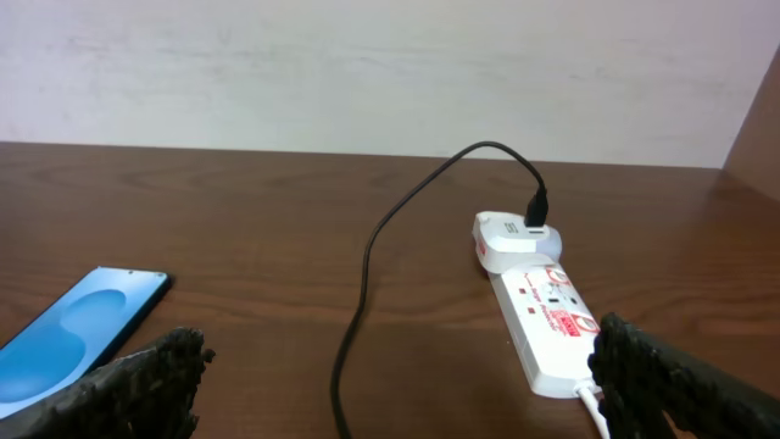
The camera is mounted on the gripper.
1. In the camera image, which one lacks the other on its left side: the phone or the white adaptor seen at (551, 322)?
the phone
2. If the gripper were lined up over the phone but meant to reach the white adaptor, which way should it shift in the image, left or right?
right
